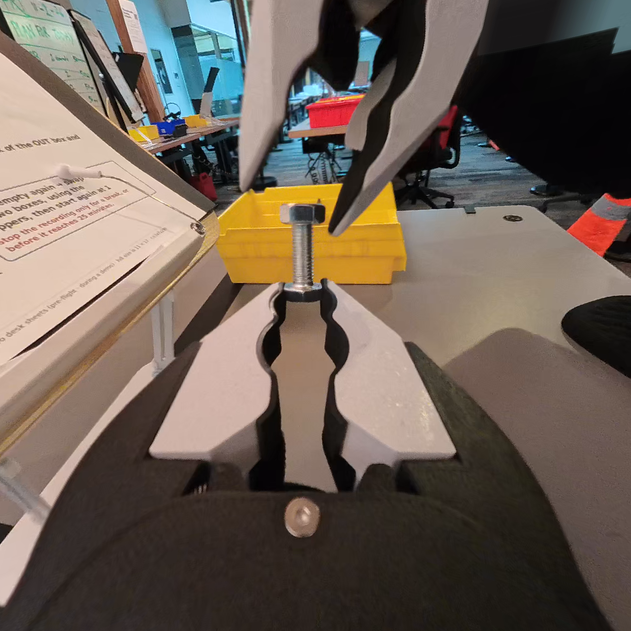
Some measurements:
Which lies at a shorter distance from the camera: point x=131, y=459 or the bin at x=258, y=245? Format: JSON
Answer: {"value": "point x=131, y=459"}
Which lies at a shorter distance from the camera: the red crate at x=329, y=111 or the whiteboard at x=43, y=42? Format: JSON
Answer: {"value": "whiteboard"}
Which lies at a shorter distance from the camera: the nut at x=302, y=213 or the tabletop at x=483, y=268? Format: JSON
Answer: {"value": "nut"}
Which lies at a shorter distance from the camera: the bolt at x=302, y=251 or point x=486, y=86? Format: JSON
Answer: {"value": "bolt at x=302, y=251"}
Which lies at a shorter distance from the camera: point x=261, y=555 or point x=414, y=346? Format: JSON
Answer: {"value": "point x=261, y=555"}
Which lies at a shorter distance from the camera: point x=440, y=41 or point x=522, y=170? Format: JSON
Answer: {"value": "point x=440, y=41"}
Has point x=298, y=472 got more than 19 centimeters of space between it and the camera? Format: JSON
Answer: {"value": true}
